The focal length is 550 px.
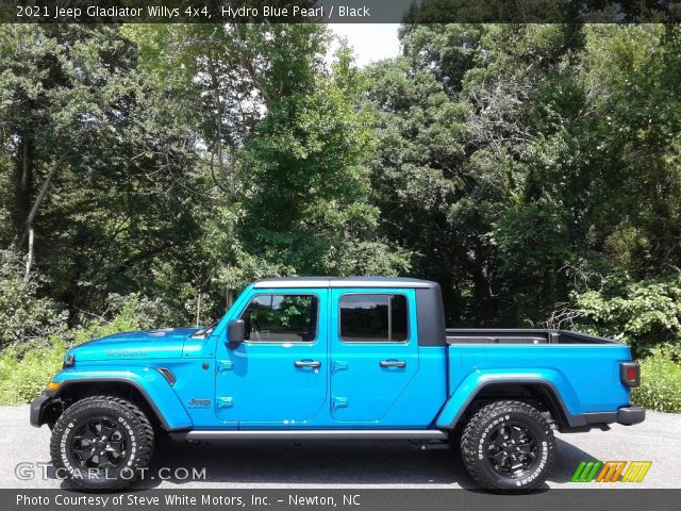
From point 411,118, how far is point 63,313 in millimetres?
12177

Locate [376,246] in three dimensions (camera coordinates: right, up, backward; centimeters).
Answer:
(116, 29, -1778)

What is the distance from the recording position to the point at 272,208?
13.4m

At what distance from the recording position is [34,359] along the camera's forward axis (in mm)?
9836

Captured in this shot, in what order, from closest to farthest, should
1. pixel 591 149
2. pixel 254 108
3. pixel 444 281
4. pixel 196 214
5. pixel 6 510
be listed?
pixel 6 510 < pixel 591 149 < pixel 254 108 < pixel 196 214 < pixel 444 281

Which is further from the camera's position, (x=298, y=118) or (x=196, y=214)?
(x=196, y=214)

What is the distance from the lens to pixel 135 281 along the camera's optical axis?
18.0 m

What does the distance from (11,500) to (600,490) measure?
192 inches

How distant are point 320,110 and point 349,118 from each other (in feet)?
2.29

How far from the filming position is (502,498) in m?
4.49

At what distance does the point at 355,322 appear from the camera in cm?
482

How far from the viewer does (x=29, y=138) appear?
16516 mm

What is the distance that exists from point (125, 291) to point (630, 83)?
1507 cm

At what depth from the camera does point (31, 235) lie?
1644 cm

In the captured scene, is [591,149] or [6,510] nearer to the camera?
[6,510]

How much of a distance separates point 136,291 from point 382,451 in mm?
14053

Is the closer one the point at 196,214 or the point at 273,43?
the point at 273,43

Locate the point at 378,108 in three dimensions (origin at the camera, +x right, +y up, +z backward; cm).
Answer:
(131, 513, -1897)

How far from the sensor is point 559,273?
14.0 meters

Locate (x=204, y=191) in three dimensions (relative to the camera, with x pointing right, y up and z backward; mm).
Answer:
(-4327, 2053, -17391)

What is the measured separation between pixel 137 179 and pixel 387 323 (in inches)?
579

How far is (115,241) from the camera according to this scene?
18891mm

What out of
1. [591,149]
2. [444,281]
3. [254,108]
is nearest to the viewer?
[591,149]
